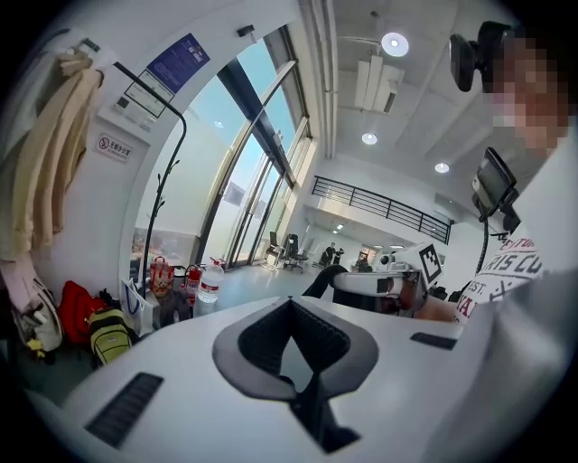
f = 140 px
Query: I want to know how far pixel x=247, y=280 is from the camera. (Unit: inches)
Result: 96.7
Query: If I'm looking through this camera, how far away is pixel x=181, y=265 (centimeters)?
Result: 152.5
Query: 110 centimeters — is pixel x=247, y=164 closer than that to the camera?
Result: No.
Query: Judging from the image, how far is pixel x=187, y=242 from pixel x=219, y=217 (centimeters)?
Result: 61.2
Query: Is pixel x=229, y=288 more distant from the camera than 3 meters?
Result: No.
